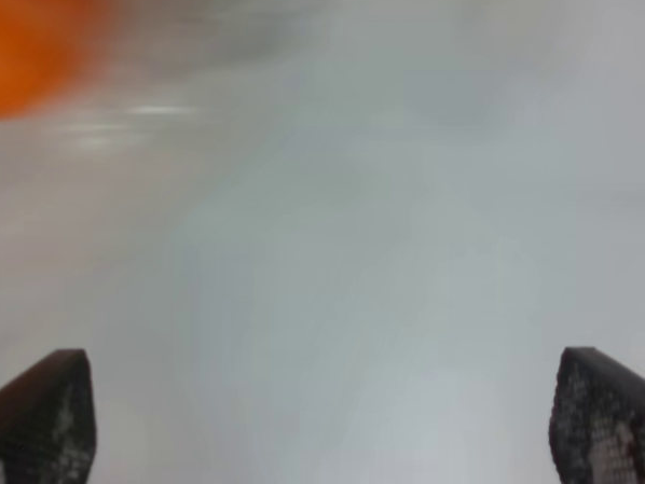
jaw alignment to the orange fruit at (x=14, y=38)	left 8.8 cm and up 5.2 cm
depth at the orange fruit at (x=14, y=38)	19.5 cm
